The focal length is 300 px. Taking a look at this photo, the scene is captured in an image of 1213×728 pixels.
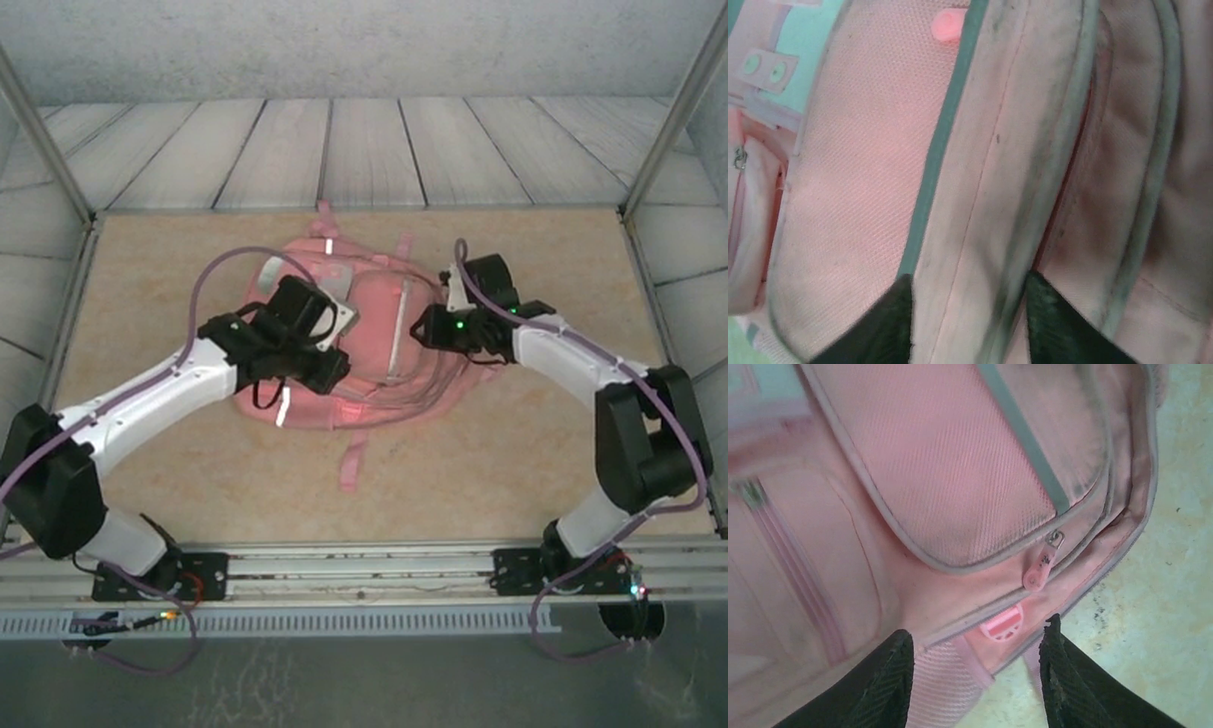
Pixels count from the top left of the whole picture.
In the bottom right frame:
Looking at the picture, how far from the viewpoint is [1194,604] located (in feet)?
0.846

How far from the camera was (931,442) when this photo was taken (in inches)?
6.46

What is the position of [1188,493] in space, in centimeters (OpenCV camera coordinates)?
(20.1, -4.8, 26.8)

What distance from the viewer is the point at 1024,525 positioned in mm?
166

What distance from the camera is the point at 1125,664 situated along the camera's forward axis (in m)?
0.244

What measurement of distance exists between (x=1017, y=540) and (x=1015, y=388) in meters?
0.091

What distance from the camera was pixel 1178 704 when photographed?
0.246 m

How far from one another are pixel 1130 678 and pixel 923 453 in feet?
0.786

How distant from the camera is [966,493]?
16.4 centimetres

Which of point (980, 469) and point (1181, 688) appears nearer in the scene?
point (980, 469)

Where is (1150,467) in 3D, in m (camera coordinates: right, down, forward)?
(0.122, -0.053, 0.198)

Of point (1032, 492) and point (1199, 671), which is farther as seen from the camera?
point (1199, 671)

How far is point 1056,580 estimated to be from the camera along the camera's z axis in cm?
19.6

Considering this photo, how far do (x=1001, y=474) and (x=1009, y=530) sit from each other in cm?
3.2

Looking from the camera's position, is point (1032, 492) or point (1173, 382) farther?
point (1173, 382)

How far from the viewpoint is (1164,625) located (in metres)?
0.252

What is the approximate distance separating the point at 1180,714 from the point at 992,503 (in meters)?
0.245
